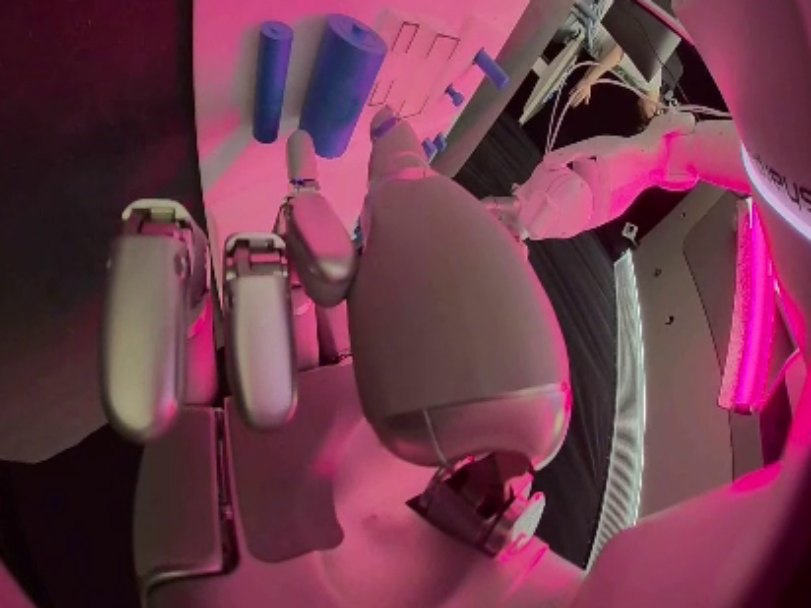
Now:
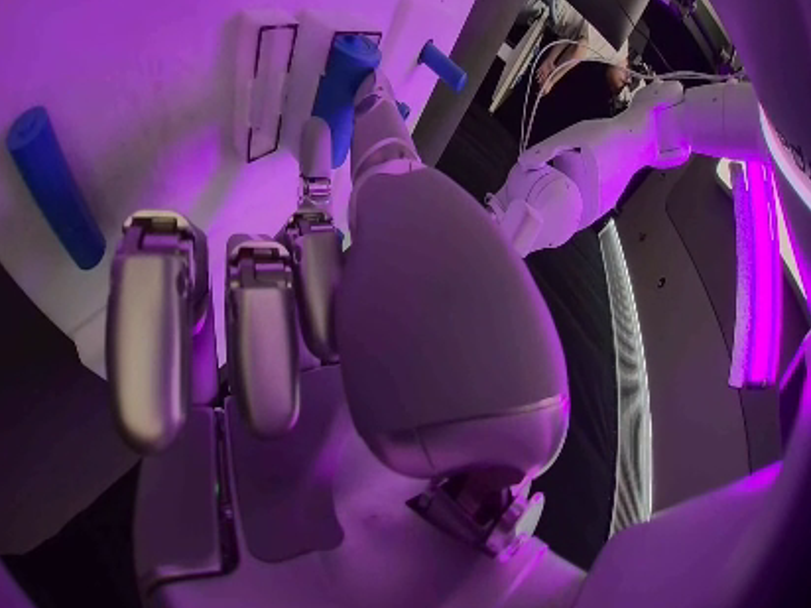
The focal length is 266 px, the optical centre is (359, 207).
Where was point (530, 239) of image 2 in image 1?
[546, 224]
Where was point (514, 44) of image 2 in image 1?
[549, 60]
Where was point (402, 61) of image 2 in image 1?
[462, 62]
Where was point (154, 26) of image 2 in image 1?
[346, 0]
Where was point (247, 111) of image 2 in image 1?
[377, 68]
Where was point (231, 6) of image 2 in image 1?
[383, 2]
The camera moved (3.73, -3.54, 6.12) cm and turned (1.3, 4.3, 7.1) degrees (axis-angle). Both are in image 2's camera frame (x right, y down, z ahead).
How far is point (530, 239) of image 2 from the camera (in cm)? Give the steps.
In image 1: (546, 224)
Lens distortion: too large to triangulate
Depth by eye ≈ 27.5 cm
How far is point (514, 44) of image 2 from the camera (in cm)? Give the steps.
In image 1: (549, 60)
Lens distortion: too large to triangulate
Depth by eye ≈ 137.3 cm
